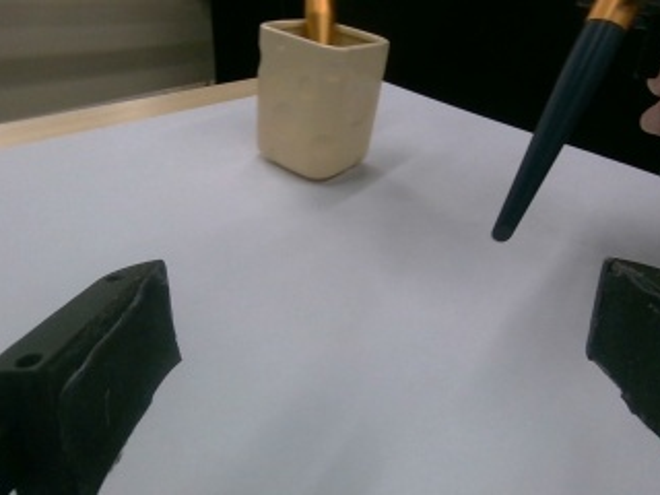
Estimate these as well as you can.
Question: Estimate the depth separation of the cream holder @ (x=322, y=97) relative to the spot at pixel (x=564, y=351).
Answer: 2.9 in

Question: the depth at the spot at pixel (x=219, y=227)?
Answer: 12.1 in

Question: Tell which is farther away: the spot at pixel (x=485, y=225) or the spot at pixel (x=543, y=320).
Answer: the spot at pixel (x=485, y=225)

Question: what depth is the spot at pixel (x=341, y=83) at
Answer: 12.8 in

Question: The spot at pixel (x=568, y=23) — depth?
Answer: 26.8 in

